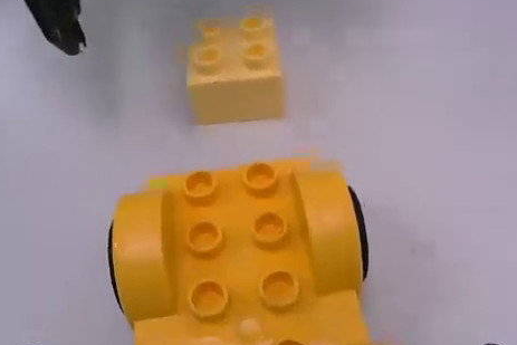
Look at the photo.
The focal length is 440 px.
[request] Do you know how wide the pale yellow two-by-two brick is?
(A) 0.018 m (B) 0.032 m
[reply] B
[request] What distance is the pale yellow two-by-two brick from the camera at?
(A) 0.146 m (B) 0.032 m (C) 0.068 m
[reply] A
